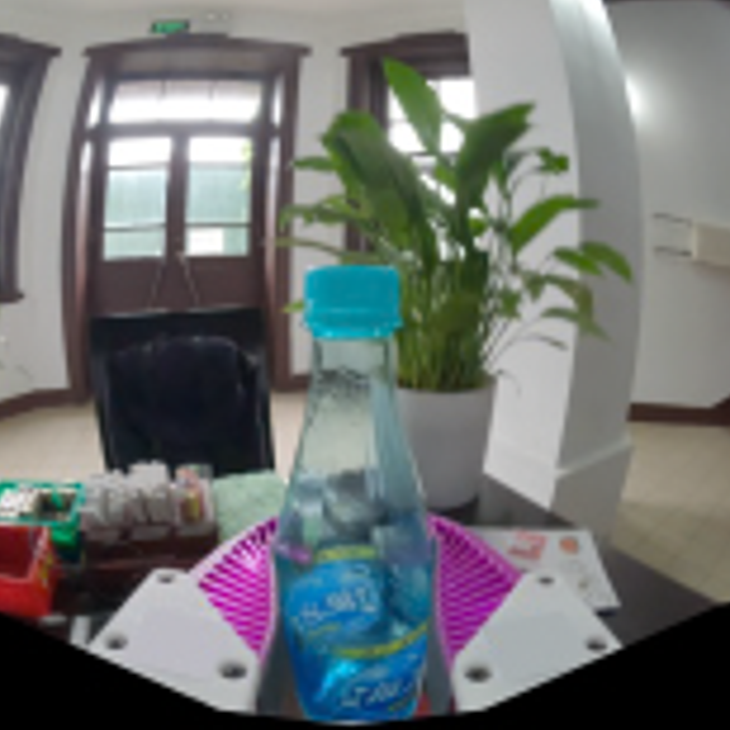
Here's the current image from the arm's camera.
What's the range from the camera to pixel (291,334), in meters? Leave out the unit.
3.35
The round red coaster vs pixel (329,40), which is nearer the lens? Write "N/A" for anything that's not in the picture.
N/A
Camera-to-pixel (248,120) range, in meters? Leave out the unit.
2.99
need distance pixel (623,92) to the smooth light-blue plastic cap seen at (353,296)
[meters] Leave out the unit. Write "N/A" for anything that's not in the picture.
1.54
